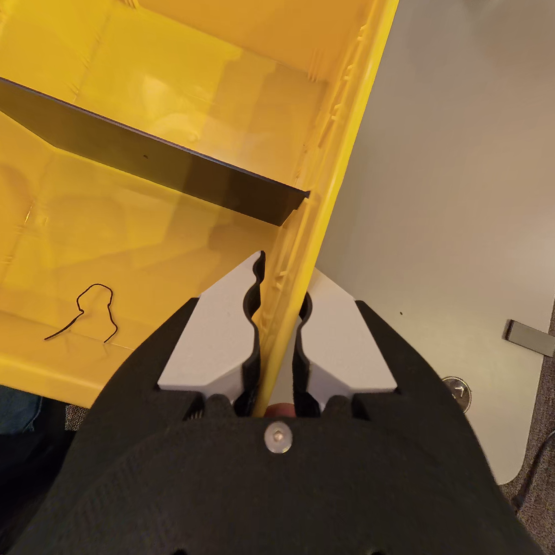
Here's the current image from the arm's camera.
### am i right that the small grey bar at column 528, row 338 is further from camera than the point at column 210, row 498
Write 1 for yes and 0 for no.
1

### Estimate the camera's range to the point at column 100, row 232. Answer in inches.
around 7 inches

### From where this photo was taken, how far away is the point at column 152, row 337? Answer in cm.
around 8 centimetres

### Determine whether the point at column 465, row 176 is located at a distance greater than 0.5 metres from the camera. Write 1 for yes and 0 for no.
0

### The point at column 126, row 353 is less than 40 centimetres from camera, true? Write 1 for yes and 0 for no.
1

